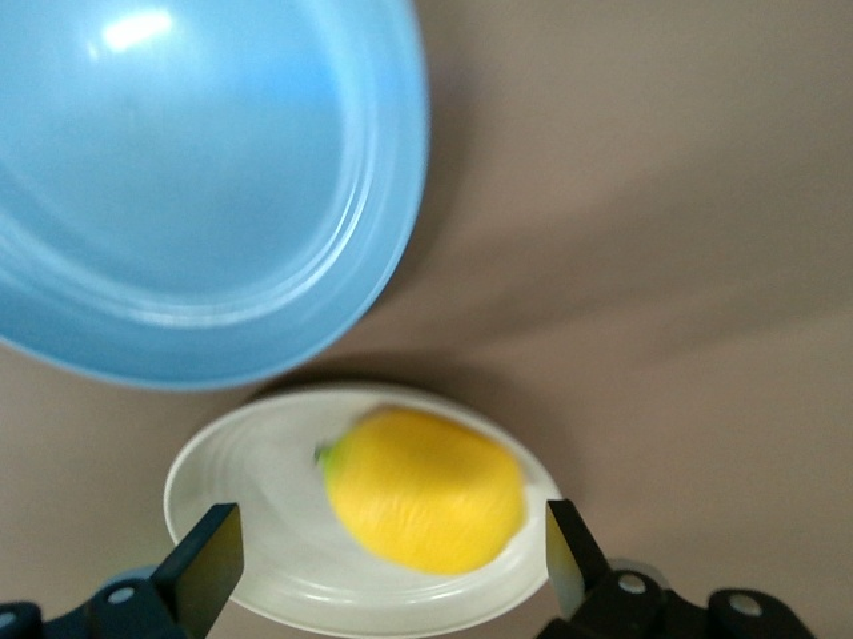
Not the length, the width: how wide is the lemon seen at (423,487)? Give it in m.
I'd say 0.091 metres.
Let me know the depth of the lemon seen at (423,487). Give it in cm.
I'd say 21.1 centimetres.
